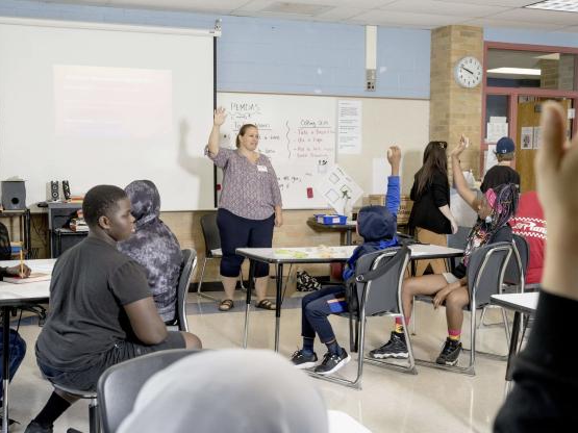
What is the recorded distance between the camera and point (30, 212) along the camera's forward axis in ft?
20.7

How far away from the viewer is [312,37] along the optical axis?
23.7 ft

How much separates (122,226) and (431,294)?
2341 mm

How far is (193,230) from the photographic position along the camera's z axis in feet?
23.0

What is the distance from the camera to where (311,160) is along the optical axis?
7.31 m

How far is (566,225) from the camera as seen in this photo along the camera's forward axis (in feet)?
1.84

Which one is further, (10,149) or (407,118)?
(407,118)

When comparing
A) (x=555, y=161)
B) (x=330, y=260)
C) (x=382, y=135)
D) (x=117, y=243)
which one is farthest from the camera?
(x=382, y=135)

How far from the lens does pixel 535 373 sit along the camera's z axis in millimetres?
586

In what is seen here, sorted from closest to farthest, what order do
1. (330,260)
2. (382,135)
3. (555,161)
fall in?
(555,161), (330,260), (382,135)

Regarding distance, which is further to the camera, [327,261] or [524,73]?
[524,73]

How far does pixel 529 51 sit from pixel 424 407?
5472mm

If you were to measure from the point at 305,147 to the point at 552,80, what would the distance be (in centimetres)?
319

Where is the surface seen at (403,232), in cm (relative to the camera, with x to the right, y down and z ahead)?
(120, 17, 749)

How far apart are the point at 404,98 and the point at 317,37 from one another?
1156mm

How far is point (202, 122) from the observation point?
6.82 meters

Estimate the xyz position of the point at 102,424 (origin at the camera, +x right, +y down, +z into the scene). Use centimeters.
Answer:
(-44, 49, 170)

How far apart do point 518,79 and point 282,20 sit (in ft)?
9.20

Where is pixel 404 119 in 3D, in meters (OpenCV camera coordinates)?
(1.23, -1.04, 7.63)

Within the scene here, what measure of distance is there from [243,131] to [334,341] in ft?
8.09

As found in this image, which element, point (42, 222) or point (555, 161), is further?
point (42, 222)

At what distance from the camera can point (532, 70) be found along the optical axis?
8.13 metres

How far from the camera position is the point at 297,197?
7328mm
